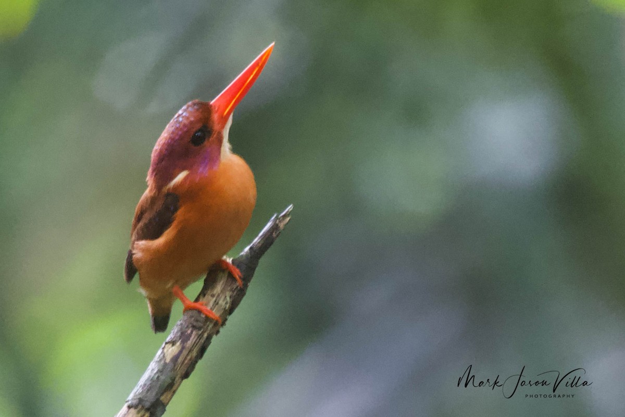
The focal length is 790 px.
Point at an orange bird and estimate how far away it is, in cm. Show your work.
Location: (191, 200)
Endpoints: (153, 328), (269, 46)
Apparent size = sqrt((269 - 153)^2 + (328 - 46)^2) = 305 px
Physical size ≈ 11.5 cm
Depth = focal length * physical size / apparent size = 790 * 11.5 / 305 = 29.8 cm
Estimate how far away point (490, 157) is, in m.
0.341
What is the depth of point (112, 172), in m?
0.356
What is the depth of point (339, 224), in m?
0.353
